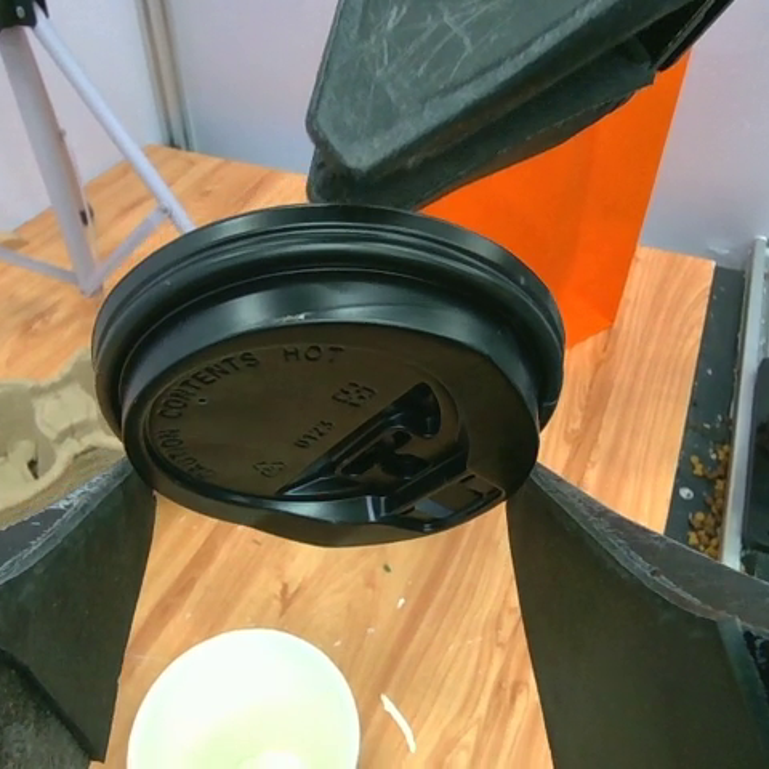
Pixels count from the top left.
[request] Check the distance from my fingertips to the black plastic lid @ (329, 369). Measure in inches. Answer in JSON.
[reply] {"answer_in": 1.8}
